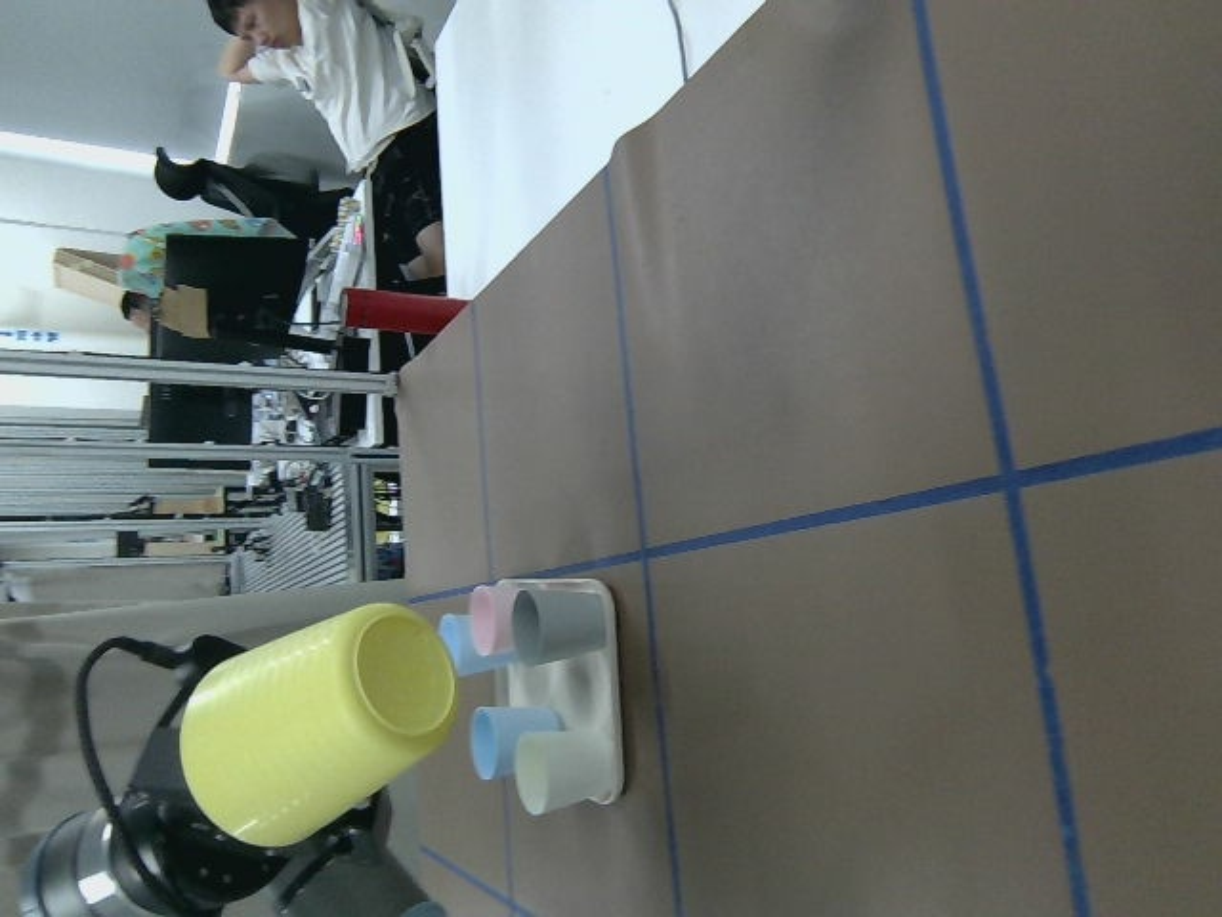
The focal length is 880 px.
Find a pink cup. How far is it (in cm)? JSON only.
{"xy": [489, 606], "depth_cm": 94.9}
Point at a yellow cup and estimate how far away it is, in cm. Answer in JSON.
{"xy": [302, 725], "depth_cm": 39.5}
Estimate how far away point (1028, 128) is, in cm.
47.9
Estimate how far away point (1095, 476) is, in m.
0.445
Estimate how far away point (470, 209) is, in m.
1.546
